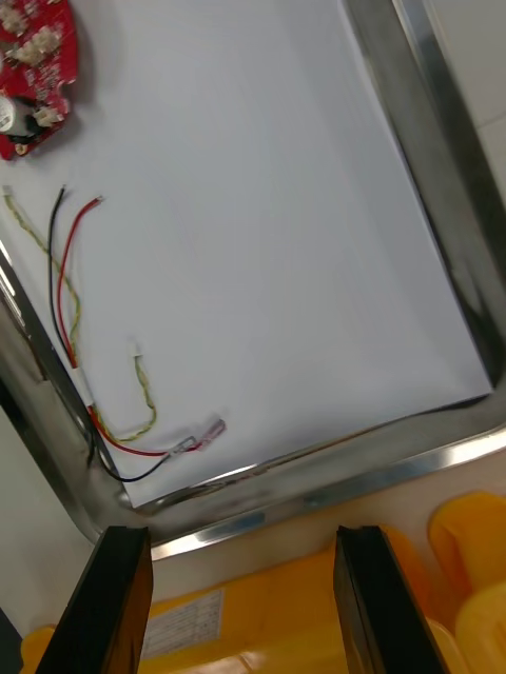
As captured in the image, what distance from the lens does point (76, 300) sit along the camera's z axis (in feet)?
0.756

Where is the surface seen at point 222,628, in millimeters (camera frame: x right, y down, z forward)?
(-11, 155, 218)

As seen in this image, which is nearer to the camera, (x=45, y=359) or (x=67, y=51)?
(x=67, y=51)

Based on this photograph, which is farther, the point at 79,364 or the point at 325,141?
the point at 79,364

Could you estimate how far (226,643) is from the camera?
0.203 m

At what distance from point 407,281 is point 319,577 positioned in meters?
0.166

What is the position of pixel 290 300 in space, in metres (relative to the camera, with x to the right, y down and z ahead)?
(0.024, -0.018, 0.213)

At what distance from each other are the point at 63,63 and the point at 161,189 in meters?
0.069

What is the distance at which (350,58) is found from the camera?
0.183m

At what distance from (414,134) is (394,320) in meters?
0.085

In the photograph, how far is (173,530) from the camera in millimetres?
231

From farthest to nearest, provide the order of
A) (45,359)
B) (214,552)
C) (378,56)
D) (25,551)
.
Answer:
1. (25,551)
2. (214,552)
3. (45,359)
4. (378,56)

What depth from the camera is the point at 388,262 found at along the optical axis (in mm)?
201

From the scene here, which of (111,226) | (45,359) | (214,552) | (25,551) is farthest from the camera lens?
(25,551)

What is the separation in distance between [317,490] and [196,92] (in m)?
0.201

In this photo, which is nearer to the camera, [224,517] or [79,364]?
[224,517]

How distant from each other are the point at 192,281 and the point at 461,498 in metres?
0.188

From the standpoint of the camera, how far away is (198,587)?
0.272 metres

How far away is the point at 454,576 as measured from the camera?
0.688ft

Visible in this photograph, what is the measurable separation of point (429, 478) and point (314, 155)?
0.596ft

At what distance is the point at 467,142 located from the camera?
0.161 metres

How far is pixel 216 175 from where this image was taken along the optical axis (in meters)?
0.204

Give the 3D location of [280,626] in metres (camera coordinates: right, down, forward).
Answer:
(0.018, 0.140, 0.199)
